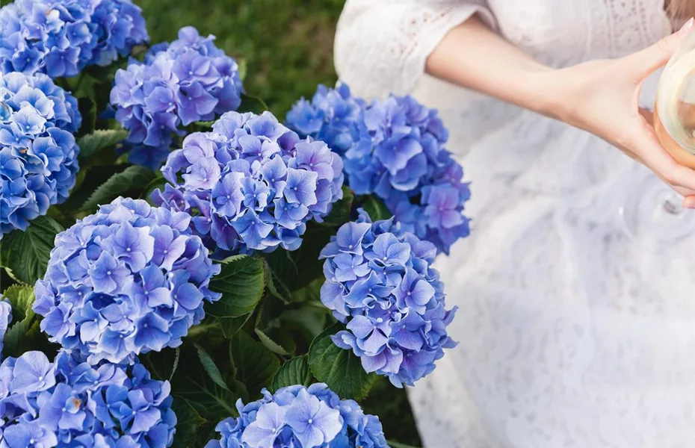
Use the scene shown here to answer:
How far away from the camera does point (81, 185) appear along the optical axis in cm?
108

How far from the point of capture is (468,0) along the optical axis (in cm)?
125

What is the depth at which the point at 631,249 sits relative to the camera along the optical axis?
119 cm

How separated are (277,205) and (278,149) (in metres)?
0.08

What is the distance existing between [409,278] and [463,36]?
21.7 inches

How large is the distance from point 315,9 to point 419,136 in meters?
1.66

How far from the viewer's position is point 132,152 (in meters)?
1.07

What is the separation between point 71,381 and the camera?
76 cm

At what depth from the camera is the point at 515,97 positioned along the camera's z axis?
3.77ft

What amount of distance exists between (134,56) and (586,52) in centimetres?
78

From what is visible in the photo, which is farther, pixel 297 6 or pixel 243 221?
pixel 297 6

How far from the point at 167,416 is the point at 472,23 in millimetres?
843

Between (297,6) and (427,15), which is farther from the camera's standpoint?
(297,6)

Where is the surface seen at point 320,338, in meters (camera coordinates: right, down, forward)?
(-0.03, 0.15, 0.88)

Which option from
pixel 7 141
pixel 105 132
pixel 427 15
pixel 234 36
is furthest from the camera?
pixel 234 36

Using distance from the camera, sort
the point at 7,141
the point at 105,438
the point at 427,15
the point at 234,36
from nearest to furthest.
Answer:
the point at 105,438 → the point at 7,141 → the point at 427,15 → the point at 234,36

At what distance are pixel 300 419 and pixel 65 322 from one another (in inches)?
10.7

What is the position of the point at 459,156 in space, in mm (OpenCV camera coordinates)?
(227, -137, 1416)

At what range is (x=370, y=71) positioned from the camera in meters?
1.30

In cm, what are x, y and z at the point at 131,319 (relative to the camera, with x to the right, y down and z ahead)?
(-22, 10, 71)

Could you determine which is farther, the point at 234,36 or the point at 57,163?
the point at 234,36

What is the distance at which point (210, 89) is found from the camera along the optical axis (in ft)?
3.30

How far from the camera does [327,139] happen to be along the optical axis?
109 centimetres
